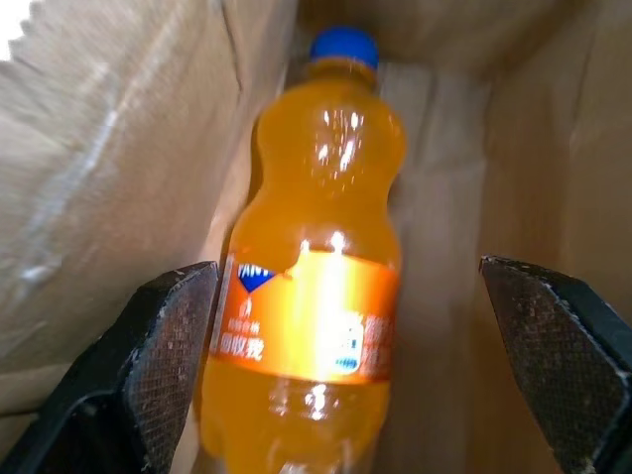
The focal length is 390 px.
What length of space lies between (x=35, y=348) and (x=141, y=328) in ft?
0.065

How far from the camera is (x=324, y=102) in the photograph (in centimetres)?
13.6

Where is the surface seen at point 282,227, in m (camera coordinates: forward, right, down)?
(0.126, -0.011, -0.003)

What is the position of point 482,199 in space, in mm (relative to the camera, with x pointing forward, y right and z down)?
(176, 74, -17)

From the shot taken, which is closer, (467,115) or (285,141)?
(285,141)

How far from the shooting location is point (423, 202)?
0.184m

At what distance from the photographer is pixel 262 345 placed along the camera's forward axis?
0.118m

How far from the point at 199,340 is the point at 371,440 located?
69mm

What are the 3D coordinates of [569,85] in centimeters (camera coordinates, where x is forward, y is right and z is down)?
(13.9, 8.9, -5.3)

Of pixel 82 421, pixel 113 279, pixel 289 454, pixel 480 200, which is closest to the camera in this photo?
pixel 82 421

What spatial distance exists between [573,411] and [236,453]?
0.088m

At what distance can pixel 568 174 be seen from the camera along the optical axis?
132 mm

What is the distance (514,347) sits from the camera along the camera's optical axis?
90 millimetres

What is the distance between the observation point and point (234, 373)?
0.391 feet

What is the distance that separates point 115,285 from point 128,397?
1.16 inches

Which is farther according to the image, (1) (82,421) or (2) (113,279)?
(2) (113,279)

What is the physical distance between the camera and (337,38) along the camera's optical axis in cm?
15.0

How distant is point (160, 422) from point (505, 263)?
8.3 cm

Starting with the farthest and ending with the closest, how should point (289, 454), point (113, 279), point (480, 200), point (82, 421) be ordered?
point (480, 200), point (289, 454), point (113, 279), point (82, 421)

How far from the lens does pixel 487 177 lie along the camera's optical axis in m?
0.176

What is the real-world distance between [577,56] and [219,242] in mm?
142

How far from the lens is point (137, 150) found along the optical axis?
7.1 cm

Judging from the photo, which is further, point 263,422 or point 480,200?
point 480,200
